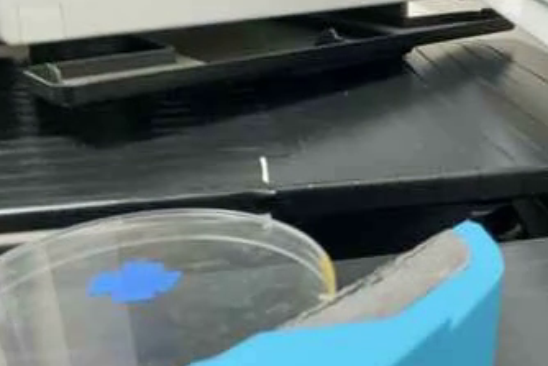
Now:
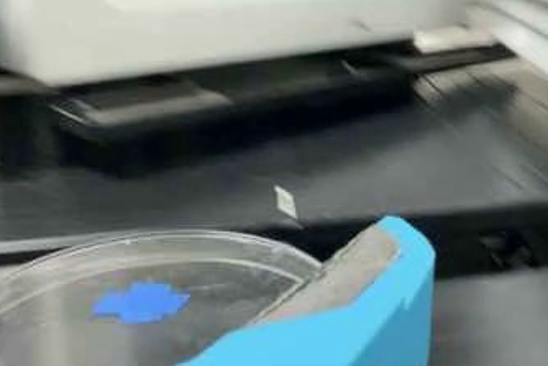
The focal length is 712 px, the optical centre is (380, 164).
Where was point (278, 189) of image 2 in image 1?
[262, 160]
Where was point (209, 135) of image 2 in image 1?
[189, 103]
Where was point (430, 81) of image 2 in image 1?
[422, 52]
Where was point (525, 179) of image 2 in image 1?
[517, 149]
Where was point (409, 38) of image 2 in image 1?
[400, 6]
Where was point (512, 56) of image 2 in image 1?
[506, 26]
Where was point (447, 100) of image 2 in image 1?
[438, 71]
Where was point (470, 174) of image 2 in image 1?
[458, 143]
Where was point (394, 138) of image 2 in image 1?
[381, 107]
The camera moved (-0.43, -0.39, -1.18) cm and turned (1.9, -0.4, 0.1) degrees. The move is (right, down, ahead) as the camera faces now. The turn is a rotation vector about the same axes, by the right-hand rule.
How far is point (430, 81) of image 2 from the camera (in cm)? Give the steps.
Same point in image 1: (422, 52)
Lens distortion: small
With the camera's turn undone = (422, 52) rotated by (-1.9, 0.4, -0.1) degrees = (427, 76)
Parallax in y = 76 - 81 = -5 px, too small to triangulate
Depth by eye ~ 50.7 cm
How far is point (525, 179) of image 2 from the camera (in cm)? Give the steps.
Same point in image 1: (517, 149)
Lens distortion: small
With the camera's turn undone = (517, 149) rotated by (-1.9, 0.4, -0.1) degrees = (522, 172)
Parallax in y = 172 - 179 = -7 px, too small to triangulate
Depth by eye ~ 32.7 cm
